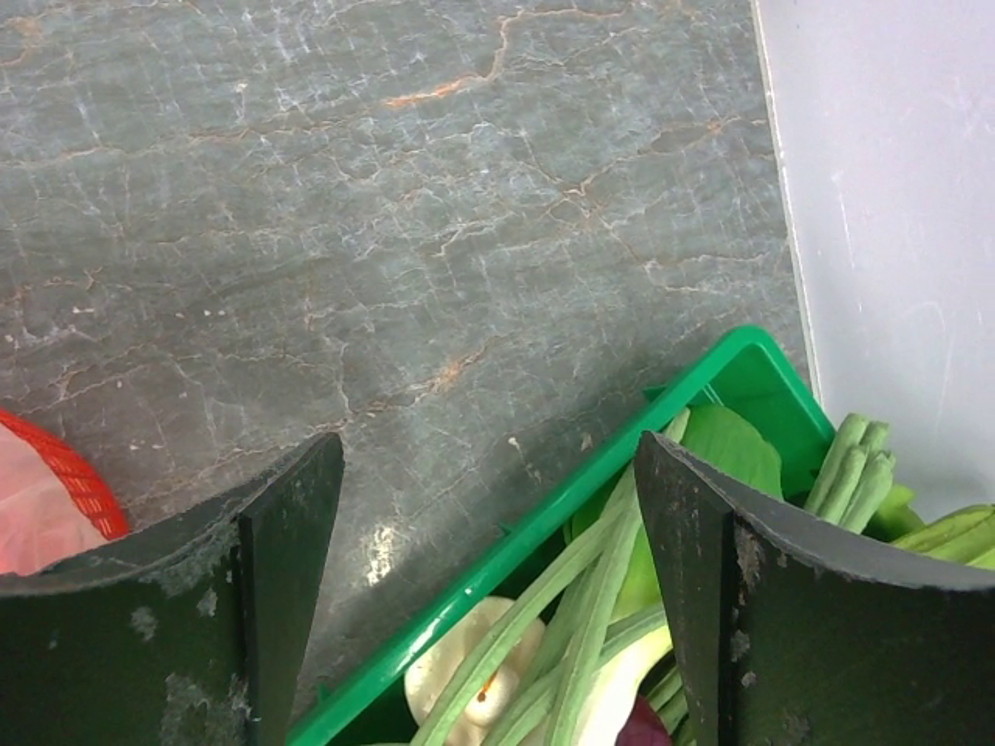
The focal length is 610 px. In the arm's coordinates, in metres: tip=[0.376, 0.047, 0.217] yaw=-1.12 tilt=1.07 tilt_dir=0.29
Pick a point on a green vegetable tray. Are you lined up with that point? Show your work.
Green vegetable tray: at (743, 373)
Going straight down, the gripper lands at: (386, 465)
Gap right in the picture: about 0.212 m
Gap up in the picture: about 0.054 m
Picture right, in the arm's axes = (cos(yaw), sin(yaw)) = (cos(-1.12), sin(-1.12)) = (0.436, -0.900)
Picture up, in the arm's axes = (-sin(yaw), cos(yaw)) = (0.900, 0.436)
Move = gap right * picture right + gap up * picture up = 0.212 * (0.436, -0.900) + 0.054 * (0.900, 0.436) = (0.141, -0.167) m
Goal = tip + move = (0.376, 0.047) + (0.141, -0.167) = (0.517, -0.120) m
Length of the move = sqrt(0.141^2 + (-0.167)^2) = 0.219 m
Lined up (within 0.02 m)? 0.219 >= 0.02, so no
